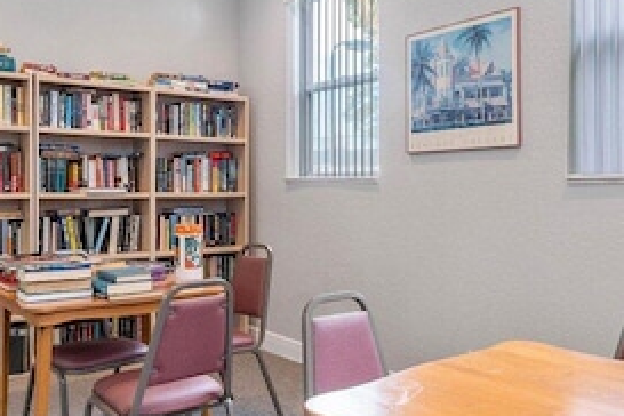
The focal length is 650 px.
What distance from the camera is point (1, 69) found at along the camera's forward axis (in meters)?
3.82

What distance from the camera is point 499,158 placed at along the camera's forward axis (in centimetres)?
311

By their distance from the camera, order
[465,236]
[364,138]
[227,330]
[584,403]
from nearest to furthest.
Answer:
[584,403]
[227,330]
[465,236]
[364,138]

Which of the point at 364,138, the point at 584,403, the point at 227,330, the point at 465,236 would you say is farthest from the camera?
the point at 364,138

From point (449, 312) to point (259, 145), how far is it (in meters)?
2.13

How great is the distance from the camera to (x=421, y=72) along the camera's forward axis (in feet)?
11.6

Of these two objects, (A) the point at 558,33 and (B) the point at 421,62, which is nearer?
(A) the point at 558,33

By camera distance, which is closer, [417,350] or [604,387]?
[604,387]

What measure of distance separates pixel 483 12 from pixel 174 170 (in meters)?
2.43

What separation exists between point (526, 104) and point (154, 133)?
8.18 ft

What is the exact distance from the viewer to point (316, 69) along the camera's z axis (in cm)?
445

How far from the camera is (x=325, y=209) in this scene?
4307 millimetres

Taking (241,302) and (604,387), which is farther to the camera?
(241,302)

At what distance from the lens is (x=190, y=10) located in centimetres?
486

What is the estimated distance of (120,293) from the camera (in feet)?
8.62

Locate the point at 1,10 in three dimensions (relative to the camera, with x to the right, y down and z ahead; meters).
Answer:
(-1.94, -1.25, 4.09)

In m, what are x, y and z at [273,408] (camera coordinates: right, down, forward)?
(-0.20, 1.06, 3.57)

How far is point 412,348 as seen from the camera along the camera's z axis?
3.67 m

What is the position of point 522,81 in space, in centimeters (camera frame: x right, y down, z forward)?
(100, -61, 298)

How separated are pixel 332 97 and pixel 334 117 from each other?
14cm

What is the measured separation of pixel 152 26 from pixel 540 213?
10.2 ft

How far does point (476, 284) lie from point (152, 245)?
221cm

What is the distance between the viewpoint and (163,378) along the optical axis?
2389mm
